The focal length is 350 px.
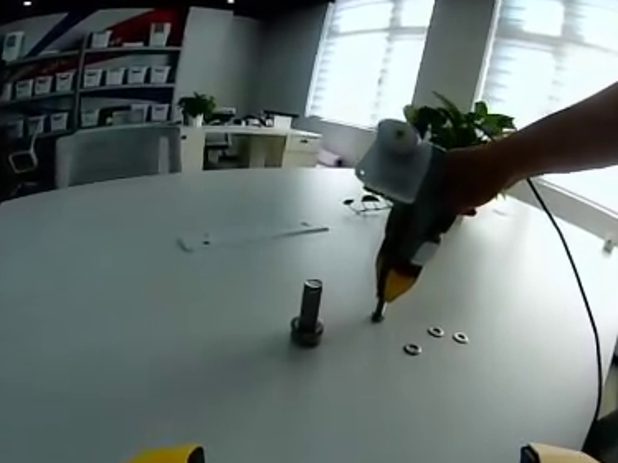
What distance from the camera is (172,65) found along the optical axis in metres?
4.378

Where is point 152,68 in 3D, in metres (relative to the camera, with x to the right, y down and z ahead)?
(-2.173, -2.323, 4.144)

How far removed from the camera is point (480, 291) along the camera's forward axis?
1.775 feet

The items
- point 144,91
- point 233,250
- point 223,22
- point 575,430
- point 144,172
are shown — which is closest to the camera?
point 575,430

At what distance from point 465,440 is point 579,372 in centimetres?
25.4

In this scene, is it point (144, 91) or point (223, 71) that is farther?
point (223, 71)

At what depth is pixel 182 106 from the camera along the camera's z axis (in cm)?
305.9

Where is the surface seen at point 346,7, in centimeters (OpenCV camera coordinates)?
(34.7, -282.0, 370.5)

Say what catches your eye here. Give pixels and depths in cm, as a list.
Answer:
- large bolt [308, 311]: 34.9 cm

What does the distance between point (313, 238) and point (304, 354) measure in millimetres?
334

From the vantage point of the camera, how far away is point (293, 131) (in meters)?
3.325

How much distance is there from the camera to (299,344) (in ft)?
1.168

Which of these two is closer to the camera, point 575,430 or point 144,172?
point 575,430

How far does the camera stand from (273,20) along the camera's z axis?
16.220 ft

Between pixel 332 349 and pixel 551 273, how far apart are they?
2.203 ft

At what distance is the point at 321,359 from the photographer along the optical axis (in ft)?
1.106

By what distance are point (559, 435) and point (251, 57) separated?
5.976 meters

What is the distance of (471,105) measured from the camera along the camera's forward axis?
2457 millimetres
